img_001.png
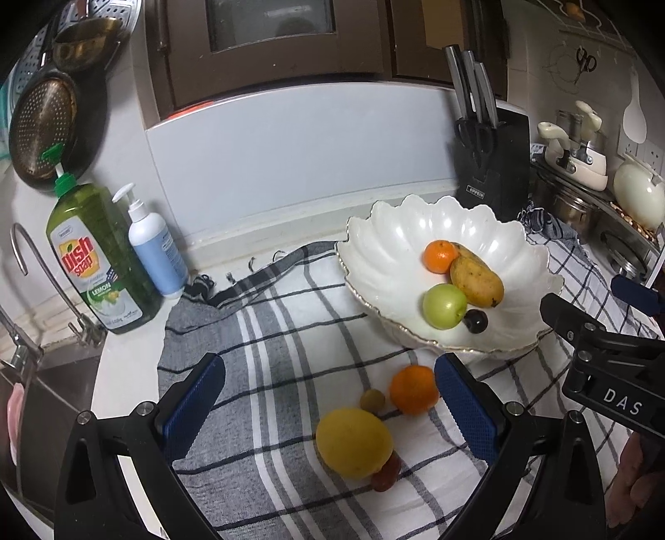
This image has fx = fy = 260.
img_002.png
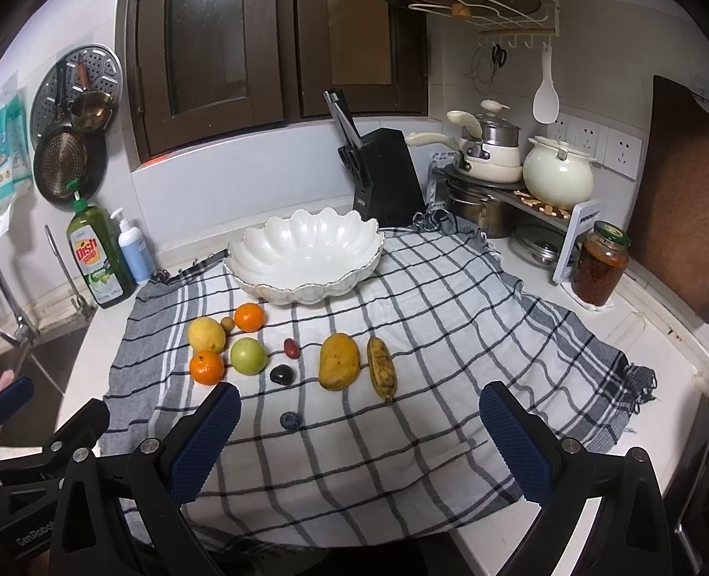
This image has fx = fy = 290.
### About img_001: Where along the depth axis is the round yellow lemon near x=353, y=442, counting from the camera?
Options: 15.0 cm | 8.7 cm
15.0 cm

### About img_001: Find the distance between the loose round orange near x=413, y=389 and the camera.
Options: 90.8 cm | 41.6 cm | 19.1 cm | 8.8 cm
19.1 cm

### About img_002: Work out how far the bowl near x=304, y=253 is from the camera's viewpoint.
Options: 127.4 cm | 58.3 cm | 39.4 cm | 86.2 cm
58.3 cm

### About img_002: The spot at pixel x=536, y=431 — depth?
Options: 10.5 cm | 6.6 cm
6.6 cm

